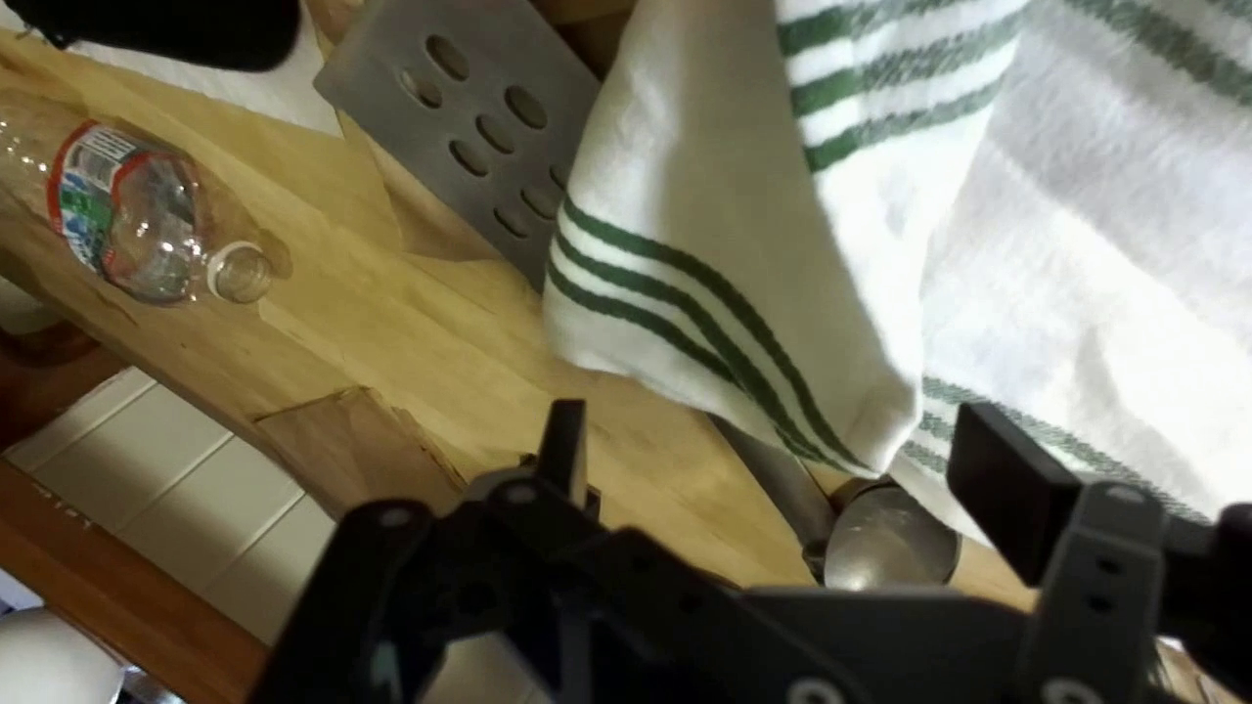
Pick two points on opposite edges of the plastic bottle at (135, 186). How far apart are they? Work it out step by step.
Physical span ≈ 6.9 cm
Opposite edges: (84, 264), (164, 144)
Span in pixels = sqrt((164 - 84)^2 + (264 - 144)^2) = 144 px
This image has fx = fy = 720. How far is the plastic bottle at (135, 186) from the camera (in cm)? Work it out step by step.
Depth = focal length * physical span / span in pixels = 720 * 6.9 / 144 = 34.5 cm
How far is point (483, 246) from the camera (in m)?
0.27
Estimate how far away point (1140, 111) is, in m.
0.15
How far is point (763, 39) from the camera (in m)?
0.15
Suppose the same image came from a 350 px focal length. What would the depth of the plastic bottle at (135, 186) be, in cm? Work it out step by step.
Depth = focal length * physical span / span in pixels = 350 * 6.9 / 144 = 16.8 cm
